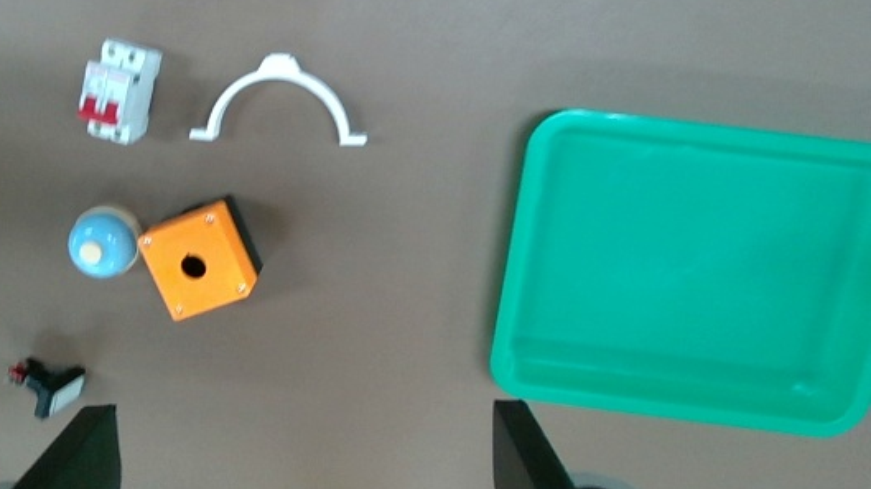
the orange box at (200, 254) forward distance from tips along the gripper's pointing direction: 0.360 meters
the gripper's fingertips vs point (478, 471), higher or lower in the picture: higher
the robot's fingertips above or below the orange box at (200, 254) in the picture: below
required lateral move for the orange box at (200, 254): left
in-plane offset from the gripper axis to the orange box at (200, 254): left 0.108 meters, down 0.041 meters
